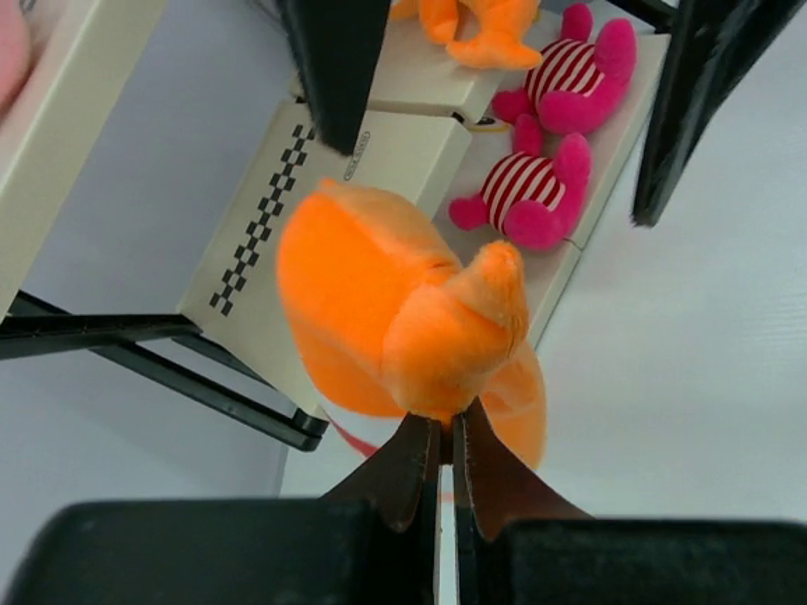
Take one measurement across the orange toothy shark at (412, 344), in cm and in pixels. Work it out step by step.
Physical size ≈ 4.6 cm
Opposite edges: (391, 419), (442, 239)
Size in pixels = √((442 − 391)² + (419 − 239)²) = 187 px
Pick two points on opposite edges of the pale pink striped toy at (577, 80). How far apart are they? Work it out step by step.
Physical size ≈ 9.0 cm
Opposite edges: (542, 51), (613, 110)
Size in pixels = √((613 − 542)² + (110 − 51)²) = 92 px
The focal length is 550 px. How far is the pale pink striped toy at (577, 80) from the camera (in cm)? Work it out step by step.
Distance from the camera = focal length × physical size ÷ size in pixels = 550 × 9.0 ÷ 92 = 53.8 cm
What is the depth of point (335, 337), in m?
0.13
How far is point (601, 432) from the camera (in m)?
0.49
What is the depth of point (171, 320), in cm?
46.6
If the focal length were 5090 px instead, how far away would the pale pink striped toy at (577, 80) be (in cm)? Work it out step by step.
Distance from the camera = focal length × physical size ÷ size in pixels = 5090 × 9.0 ÷ 92 = 497.9 cm
